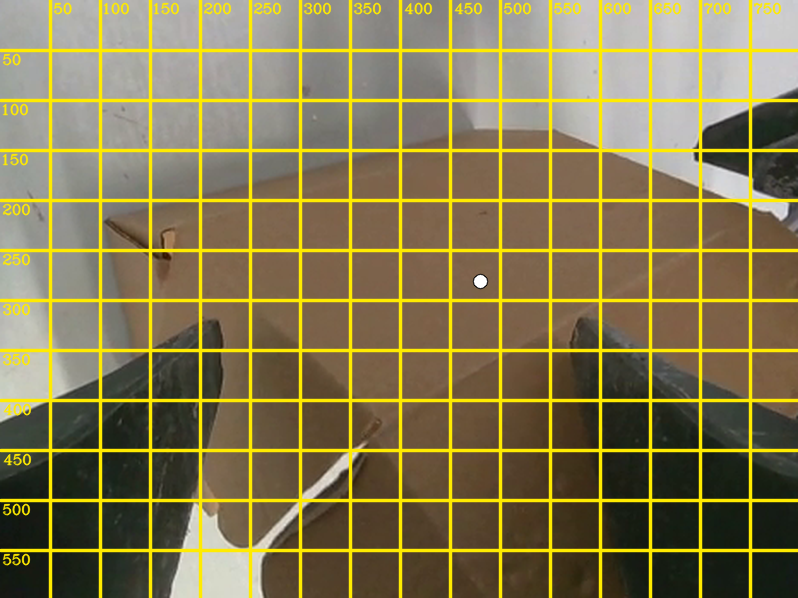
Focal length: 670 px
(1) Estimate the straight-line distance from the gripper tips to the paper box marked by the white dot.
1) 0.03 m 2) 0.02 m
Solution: 1) 0.03 m
